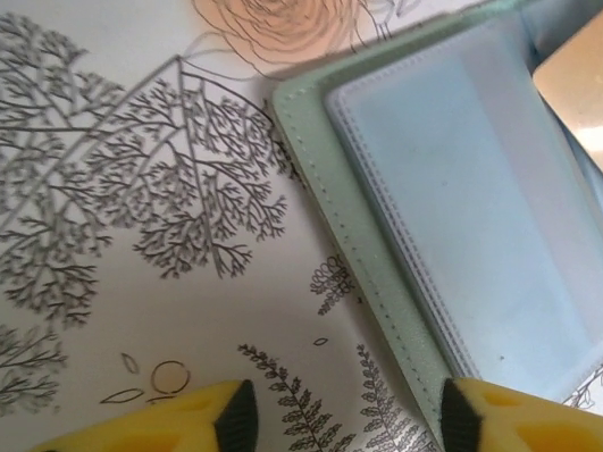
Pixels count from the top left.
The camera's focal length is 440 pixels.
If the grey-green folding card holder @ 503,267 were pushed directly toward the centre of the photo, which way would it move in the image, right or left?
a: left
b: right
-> a: left
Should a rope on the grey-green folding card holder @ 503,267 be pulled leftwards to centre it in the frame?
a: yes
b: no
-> a: yes
